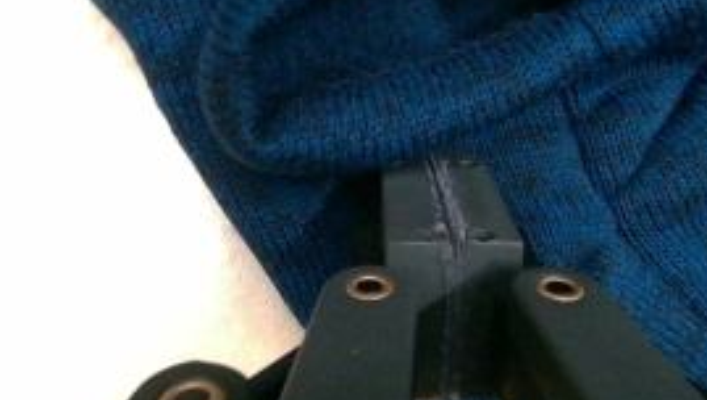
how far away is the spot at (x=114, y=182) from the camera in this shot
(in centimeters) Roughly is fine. 13 centimetres
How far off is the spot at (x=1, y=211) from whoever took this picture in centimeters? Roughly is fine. 12 centimetres
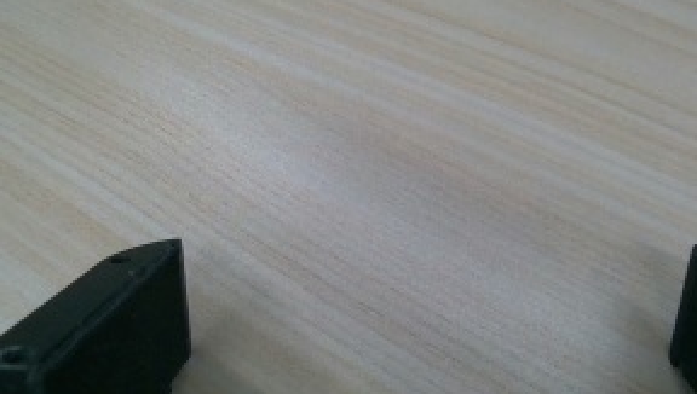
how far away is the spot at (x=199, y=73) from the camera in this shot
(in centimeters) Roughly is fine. 14 centimetres
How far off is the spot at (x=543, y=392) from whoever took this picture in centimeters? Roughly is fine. 9 centimetres
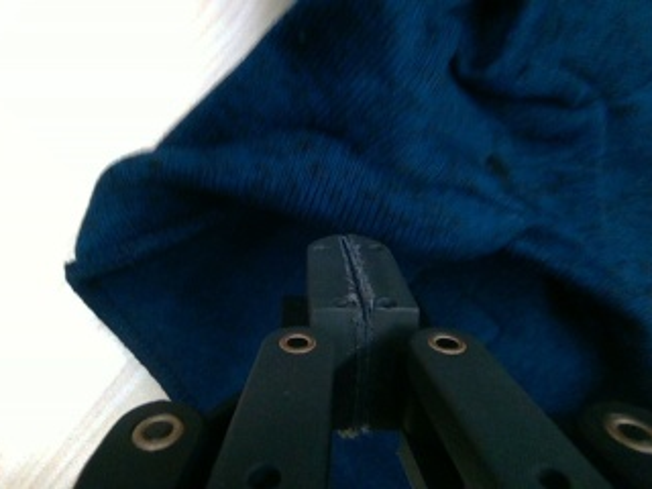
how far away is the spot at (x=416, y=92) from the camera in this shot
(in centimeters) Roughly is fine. 17 centimetres
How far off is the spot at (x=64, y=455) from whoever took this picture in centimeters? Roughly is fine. 16 centimetres
